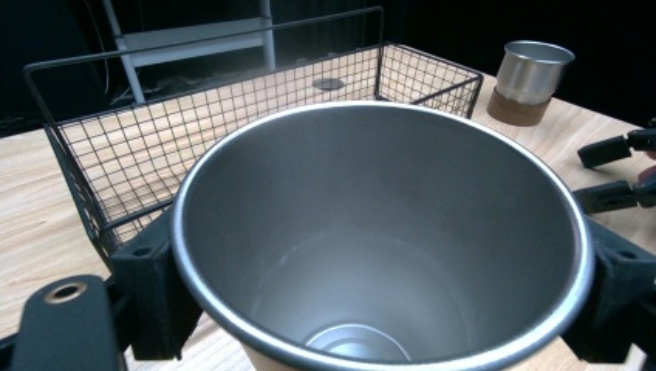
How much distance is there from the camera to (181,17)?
1.797 m

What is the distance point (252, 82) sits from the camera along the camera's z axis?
0.514 meters

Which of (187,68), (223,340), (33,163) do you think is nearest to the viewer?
(223,340)

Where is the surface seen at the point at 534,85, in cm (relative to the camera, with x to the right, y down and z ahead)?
(24.4, -11.8, 39.4)

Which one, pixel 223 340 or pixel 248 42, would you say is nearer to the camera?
pixel 223 340

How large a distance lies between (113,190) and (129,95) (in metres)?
1.777

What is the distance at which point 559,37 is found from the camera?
3.306 ft

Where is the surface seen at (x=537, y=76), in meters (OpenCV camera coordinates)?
(0.242, -0.127, 0.386)

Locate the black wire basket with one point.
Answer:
[184,144]

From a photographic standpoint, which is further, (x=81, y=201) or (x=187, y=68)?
(x=187, y=68)

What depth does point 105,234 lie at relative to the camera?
6.66 inches

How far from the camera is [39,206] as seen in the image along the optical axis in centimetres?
29.1

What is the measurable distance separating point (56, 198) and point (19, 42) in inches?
56.60

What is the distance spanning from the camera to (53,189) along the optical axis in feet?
1.014

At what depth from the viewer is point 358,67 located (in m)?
0.577

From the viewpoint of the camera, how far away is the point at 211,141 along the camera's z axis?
378 millimetres

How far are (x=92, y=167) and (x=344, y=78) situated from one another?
1.199 feet

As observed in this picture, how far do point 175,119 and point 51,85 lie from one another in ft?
4.530
